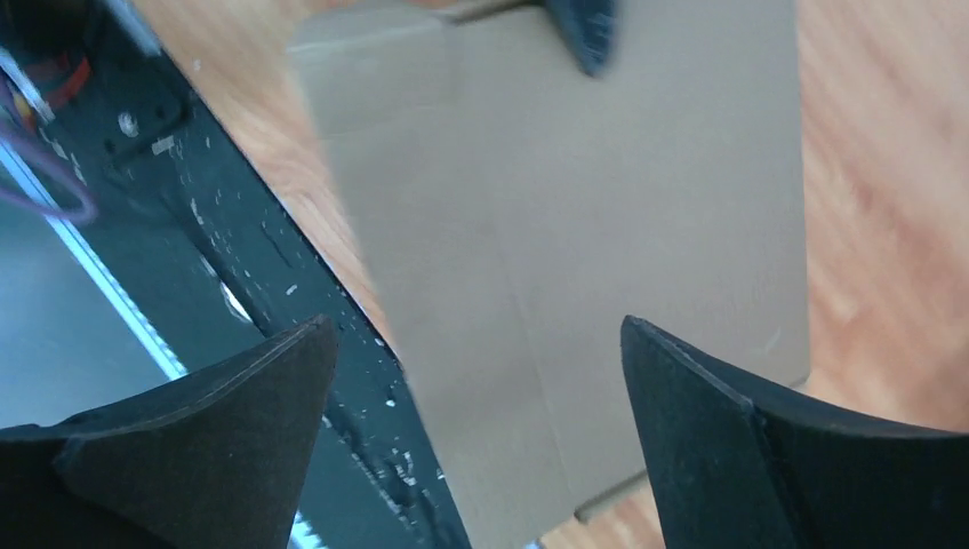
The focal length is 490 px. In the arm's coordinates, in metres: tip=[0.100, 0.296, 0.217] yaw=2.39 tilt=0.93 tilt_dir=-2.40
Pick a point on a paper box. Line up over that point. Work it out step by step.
Paper box: at (640, 229)
Going straight down, the gripper lands at: (453, 321)
Offset right in the picture ≈ 0.091 m
Offset up in the picture ≈ 0.042 m
Picture right, in the arm's axes = (cos(yaw), sin(yaw)) = (cos(2.39), sin(2.39)) = (-0.731, 0.683)
Picture up, in the arm's axes = (-sin(yaw), cos(yaw)) = (-0.683, -0.731)
Move = offset right · picture right + offset up · picture up = 0.091 · (-0.731, 0.683) + 0.042 · (-0.683, -0.731) = (-0.095, 0.031) m
New position = tip + move = (0.100, 0.296) + (-0.095, 0.031) = (0.005, 0.327) m
Distance to move = √((-0.095)² + 0.031²) = 0.100 m
Lined up before the move (within 0.02 m)? 0.100 ≥ 0.02, so no
